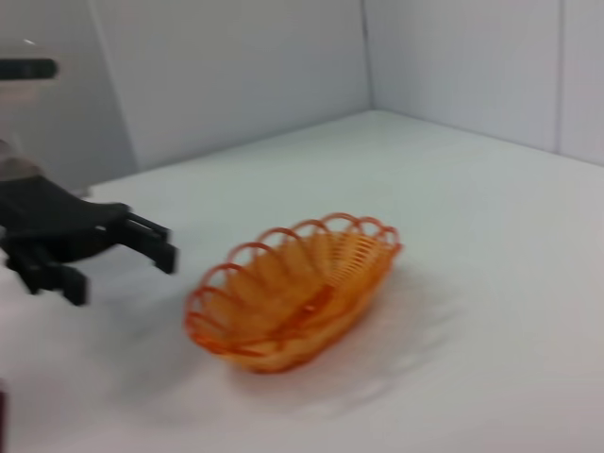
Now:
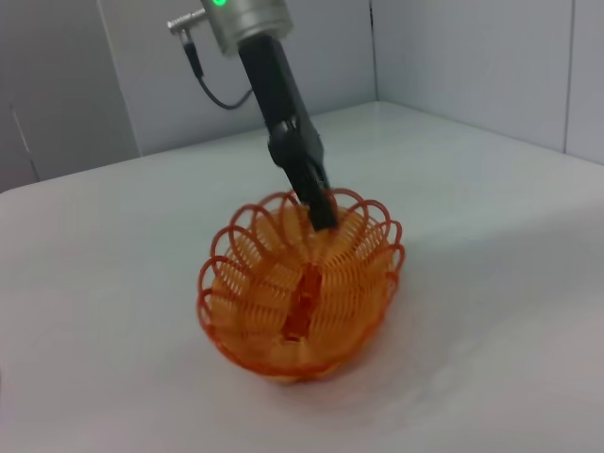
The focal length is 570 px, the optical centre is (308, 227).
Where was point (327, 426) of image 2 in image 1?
[334, 422]
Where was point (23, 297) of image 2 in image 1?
[32, 311]
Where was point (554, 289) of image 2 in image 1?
[550, 284]
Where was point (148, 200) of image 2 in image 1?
[151, 213]
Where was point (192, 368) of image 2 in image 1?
[200, 373]
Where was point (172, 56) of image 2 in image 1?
[170, 72]
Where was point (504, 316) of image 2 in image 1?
[502, 312]
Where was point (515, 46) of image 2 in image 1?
[505, 51]
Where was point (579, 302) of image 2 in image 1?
[575, 296]
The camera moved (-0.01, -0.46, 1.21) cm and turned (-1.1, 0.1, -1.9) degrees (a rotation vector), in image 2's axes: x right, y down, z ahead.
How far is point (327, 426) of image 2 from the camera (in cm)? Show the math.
Same point in image 1: (334, 422)
Lens distortion: small
Without the rotation = (334, 422) rotated by (1.1, -0.1, 1.9) degrees = (327, 411)
Parallax in y = 411 - 426 = -15 px
Pixels from centre = 411 - 227 = 184 px
Depth = (focal length * move down - pixels from centre * move ahead) / parallax = (570 * (-0.46) - 184 * 1.21) / (-15) = (-262.2 - 222.64) / (-15) = -484.84 / (-15) = 32.3 cm
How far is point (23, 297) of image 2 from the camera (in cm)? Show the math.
Same point in image 1: (32, 311)
Lens distortion: small
Without the rotation = (32, 311) rotated by (1.1, -0.1, 1.9) degrees = (29, 291)
Parallax in x = 29 - 23 = 6 px, too small to triangulate
Depth ~ 49.8 cm
